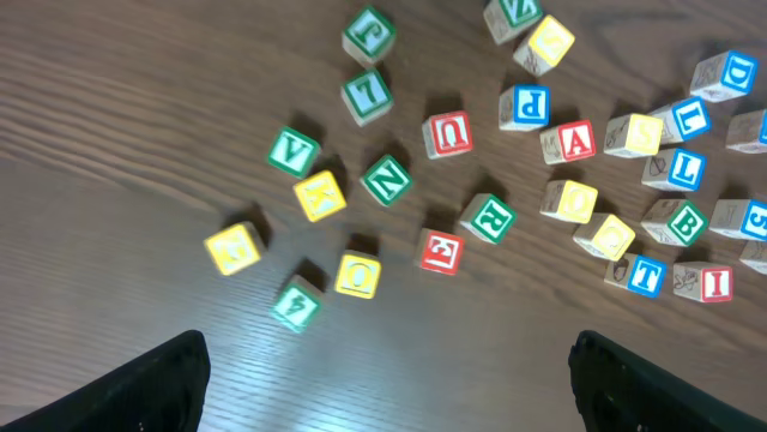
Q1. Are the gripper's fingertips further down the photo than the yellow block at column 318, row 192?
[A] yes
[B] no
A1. [A] yes

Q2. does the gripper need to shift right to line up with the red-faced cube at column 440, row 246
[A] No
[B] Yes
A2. [B] Yes

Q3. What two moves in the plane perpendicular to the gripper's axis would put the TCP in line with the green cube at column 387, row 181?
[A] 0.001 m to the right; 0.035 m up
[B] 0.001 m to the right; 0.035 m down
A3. [B] 0.001 m to the right; 0.035 m down

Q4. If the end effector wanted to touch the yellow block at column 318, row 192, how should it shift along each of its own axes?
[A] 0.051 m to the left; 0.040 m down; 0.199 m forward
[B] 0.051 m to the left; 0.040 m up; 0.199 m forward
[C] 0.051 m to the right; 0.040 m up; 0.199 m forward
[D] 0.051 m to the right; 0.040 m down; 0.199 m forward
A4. [A] 0.051 m to the left; 0.040 m down; 0.199 m forward

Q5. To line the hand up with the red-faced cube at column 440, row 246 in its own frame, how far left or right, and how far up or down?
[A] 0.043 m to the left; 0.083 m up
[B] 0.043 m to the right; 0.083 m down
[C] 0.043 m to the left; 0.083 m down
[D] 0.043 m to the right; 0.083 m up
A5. [B] 0.043 m to the right; 0.083 m down

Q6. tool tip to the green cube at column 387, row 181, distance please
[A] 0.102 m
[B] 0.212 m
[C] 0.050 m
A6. [B] 0.212 m

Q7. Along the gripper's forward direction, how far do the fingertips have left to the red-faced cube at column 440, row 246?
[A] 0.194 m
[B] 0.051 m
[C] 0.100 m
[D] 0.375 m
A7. [A] 0.194 m

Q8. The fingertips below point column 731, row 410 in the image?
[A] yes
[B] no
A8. [B] no

